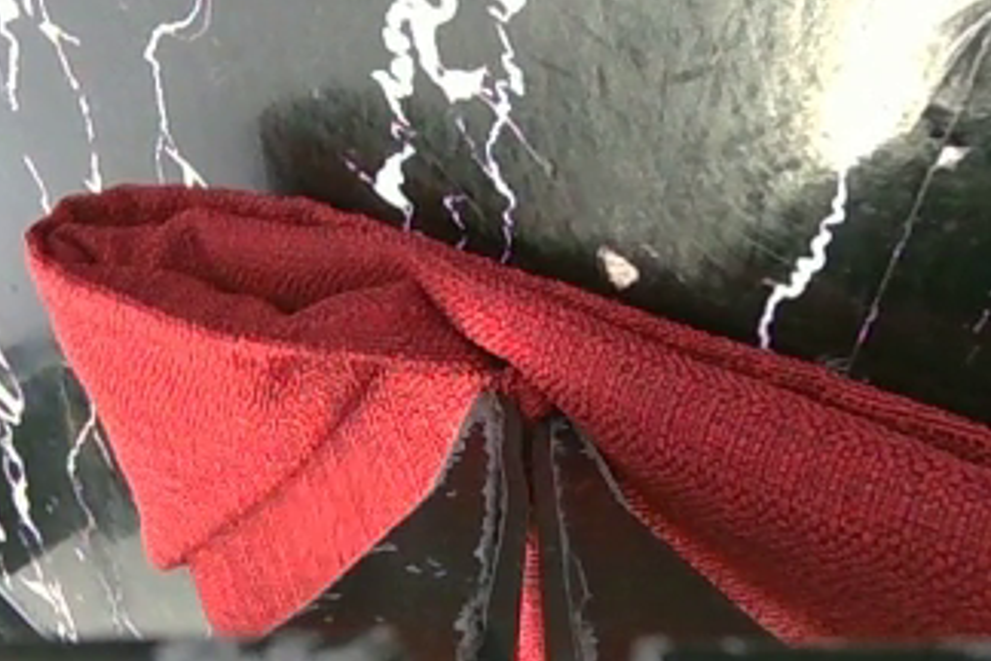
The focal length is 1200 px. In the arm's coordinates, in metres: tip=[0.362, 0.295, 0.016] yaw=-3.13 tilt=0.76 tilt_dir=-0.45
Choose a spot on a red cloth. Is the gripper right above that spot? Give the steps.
Red cloth: pixel (282, 356)
Going straight down, the gripper lands at: (563, 401)
Offset right in the picture ≈ -0.025 m
Offset up in the picture ≈ 0.009 m
Picture right, in the arm's axes = (cos(yaw), sin(yaw)) = (cos(-3.13), sin(-3.13)) = (-1.000, -0.012)
Picture up, in the arm's axes = (-sin(yaw), cos(yaw)) = (0.012, -1.000)
Move = offset right × picture right + offset up × picture up = -0.025 × (-1.000, -0.012) + 0.009 × (0.012, -1.000) = (0.025, -0.009) m
Goal = tip + move = (0.362, 0.295) + (0.025, -0.009) = (0.387, 0.286) m
Distance to move = √(0.025² + (-0.009)²) = 0.027 m
Lined up (within 0.02 m)? 0.027 ≥ 0.02, so no
